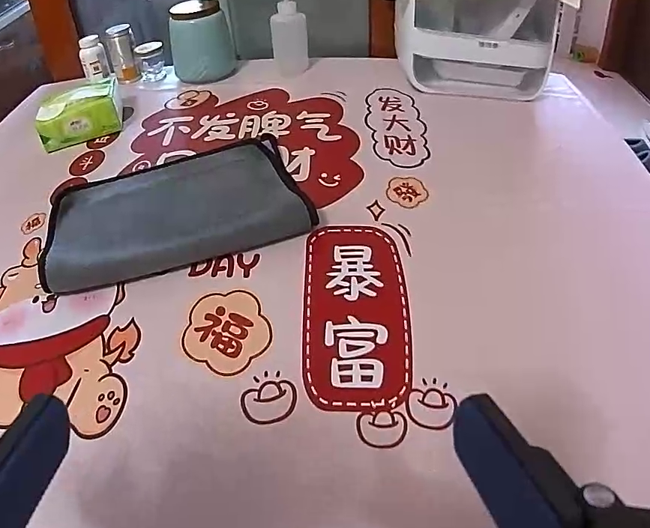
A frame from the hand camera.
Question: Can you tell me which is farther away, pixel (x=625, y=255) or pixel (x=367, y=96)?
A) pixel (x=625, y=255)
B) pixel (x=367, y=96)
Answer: B) pixel (x=367, y=96)

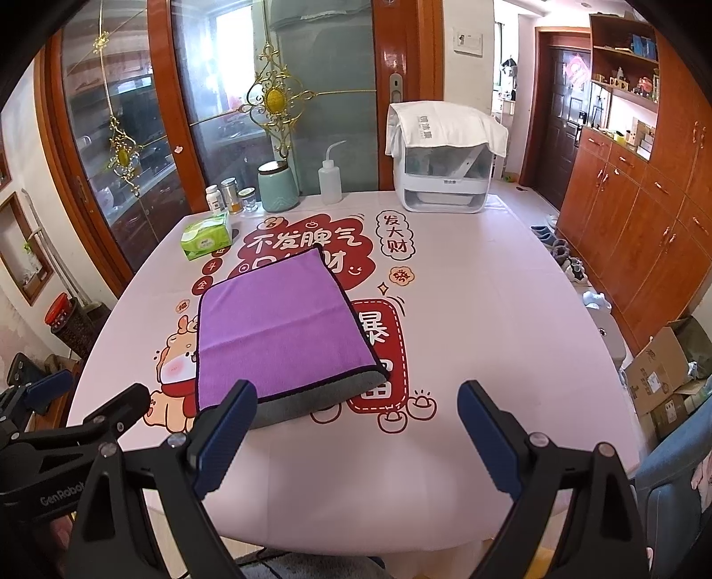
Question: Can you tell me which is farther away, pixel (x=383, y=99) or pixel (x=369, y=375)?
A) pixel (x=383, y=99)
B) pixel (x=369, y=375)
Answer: A) pixel (x=383, y=99)

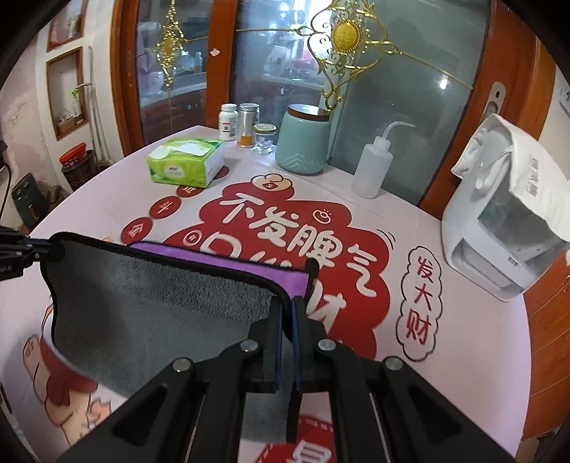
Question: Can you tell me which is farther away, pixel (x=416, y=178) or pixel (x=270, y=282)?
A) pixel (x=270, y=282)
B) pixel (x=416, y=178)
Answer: B) pixel (x=416, y=178)

